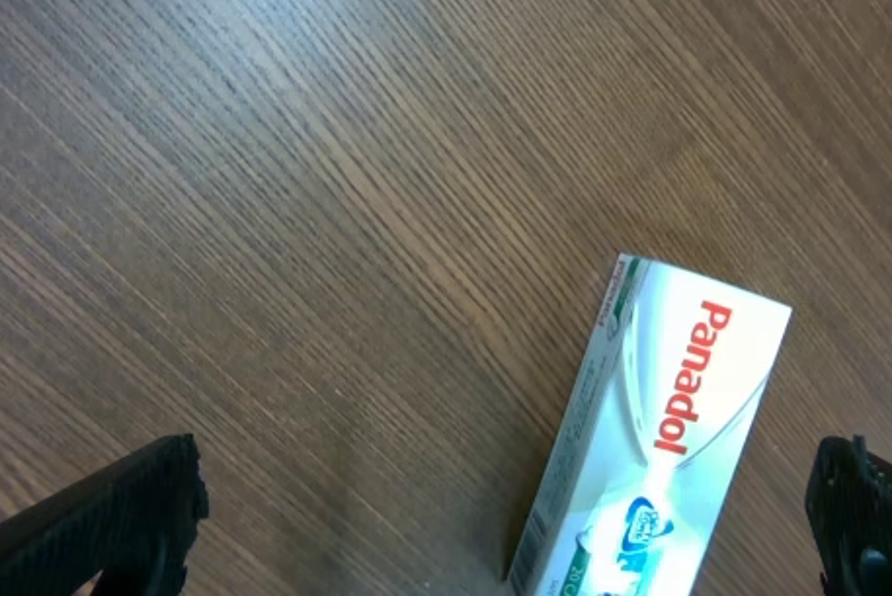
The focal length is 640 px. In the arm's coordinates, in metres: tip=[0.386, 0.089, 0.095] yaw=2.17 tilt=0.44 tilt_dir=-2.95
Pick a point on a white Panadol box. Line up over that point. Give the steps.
White Panadol box: pixel (668, 425)
Going straight down, the gripper lands at: (444, 332)
Offset right in the picture ≈ 0.065 m
Offset up in the picture ≈ -0.025 m
Picture right, in the arm's axes = (cos(yaw), sin(yaw)) = (cos(2.17), sin(2.17)) = (-0.564, 0.826)
Picture up, in the arm's axes = (-sin(yaw), cos(yaw)) = (-0.826, -0.564)
Move = offset right × picture right + offset up × picture up = 0.065 × (-0.564, 0.826) + (-0.025) × (-0.826, -0.564) = (-0.016, 0.068) m
Target = tip + move = (0.386, 0.089) + (-0.016, 0.068) = (0.370, 0.157) m
Distance to move = √((-0.016)² + 0.068²) = 0.070 m
Lined up already (within 0.02 m)? 0.070 ≥ 0.02, so no
